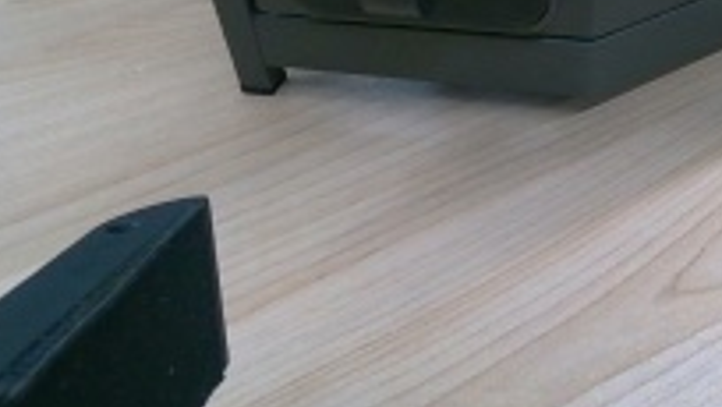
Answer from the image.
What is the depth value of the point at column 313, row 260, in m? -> In this image, the depth of the point at column 313, row 260 is roughly 0.188 m.
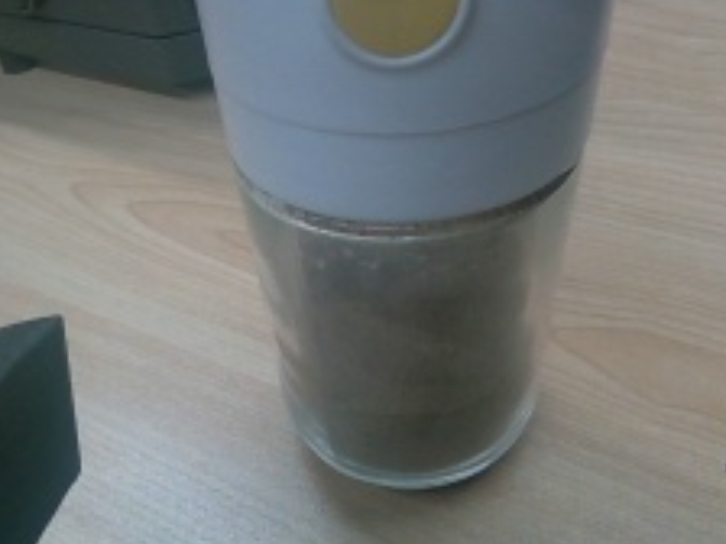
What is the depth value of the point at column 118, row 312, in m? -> In this image, the depth of the point at column 118, row 312 is roughly 0.189 m.
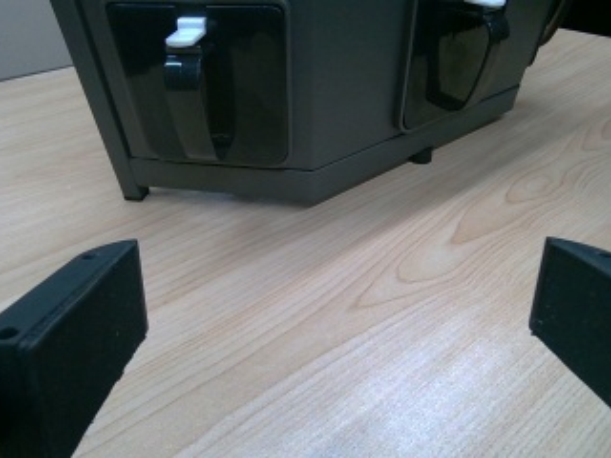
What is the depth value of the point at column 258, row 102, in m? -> In this image, the depth of the point at column 258, row 102 is roughly 0.180 m.
